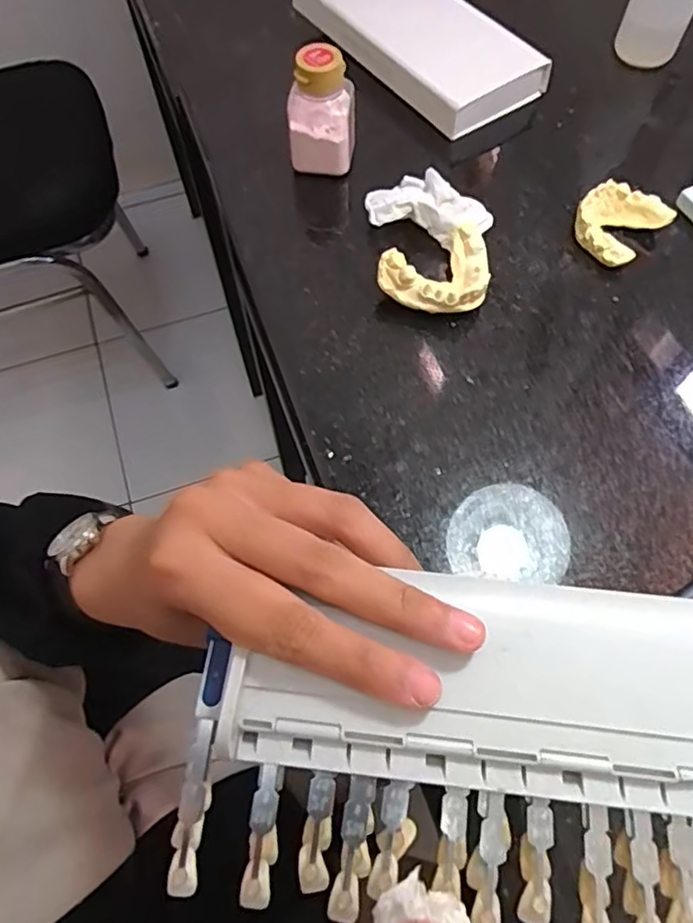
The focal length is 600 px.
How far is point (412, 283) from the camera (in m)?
0.354
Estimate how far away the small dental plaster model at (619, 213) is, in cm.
38.8
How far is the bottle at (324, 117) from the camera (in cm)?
40.2
